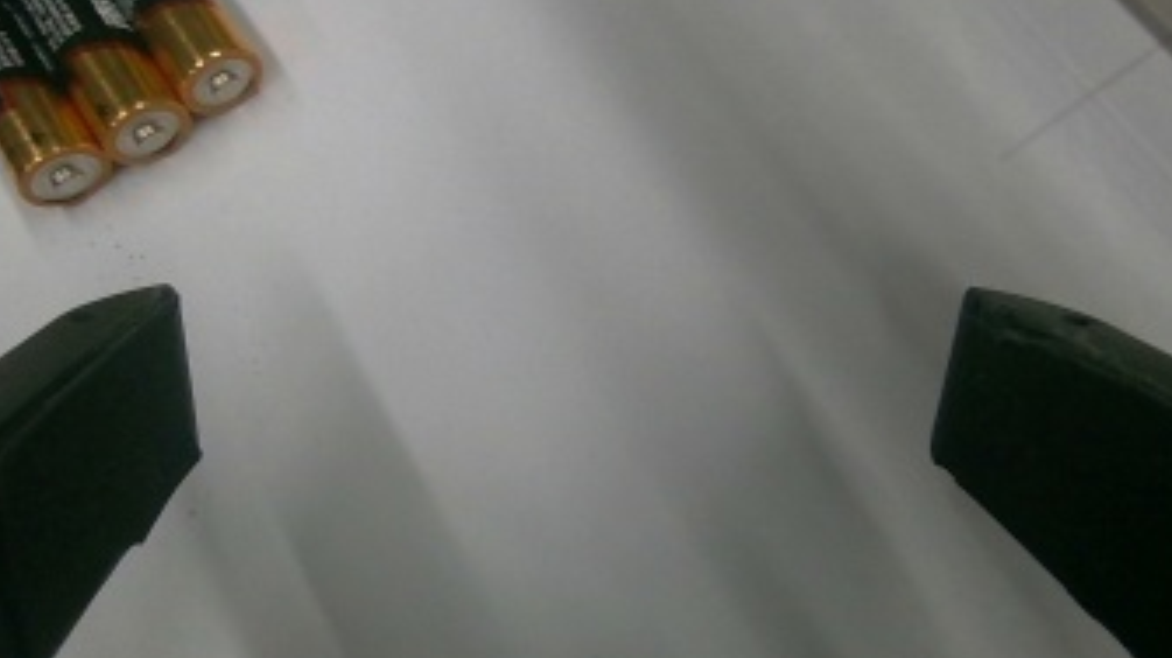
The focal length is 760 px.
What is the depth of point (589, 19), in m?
0.129
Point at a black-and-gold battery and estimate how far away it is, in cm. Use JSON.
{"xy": [138, 117], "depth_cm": 11.5}
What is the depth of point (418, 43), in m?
0.129
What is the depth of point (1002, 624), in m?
0.104
